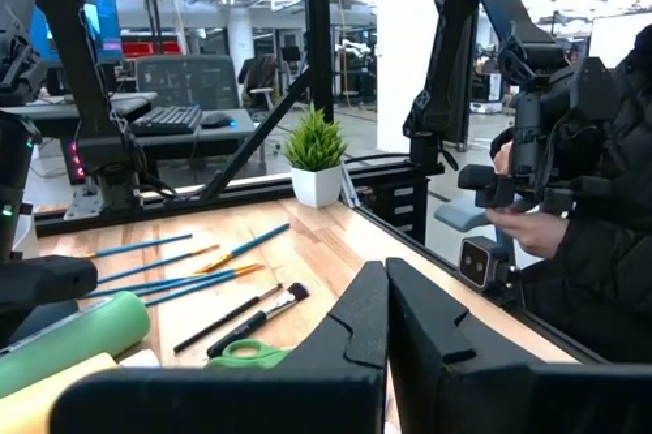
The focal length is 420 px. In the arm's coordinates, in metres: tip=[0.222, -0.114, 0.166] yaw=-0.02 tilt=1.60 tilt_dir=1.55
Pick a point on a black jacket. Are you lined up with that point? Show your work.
Black jacket: pixel (644, 286)
Spot straight below the gripper: below the image
Error right in the image ≈ 0.286 m
Error up in the image ≈ 0.273 m
Image right, in the arm's axes = (cos(yaw), sin(yaw)) = (cos(-0.02), sin(-0.02)) = (1.000, -0.020)
Image up, in the arm's axes = (-sin(yaw), cos(yaw)) = (0.020, 1.000)
Move = error right × image right + error up × image up = 0.286 × (1.000, -0.020) + 0.273 × (0.020, 1.000) = (0.291, 0.267) m
New position = tip + move = (0.222, -0.114) + (0.291, 0.267) = (0.513, 0.153) m
Distance to move = √(0.291² + 0.267²) = 0.395 m
Lined up (within 0.02 m)? 0.395 ≥ 0.02, so no
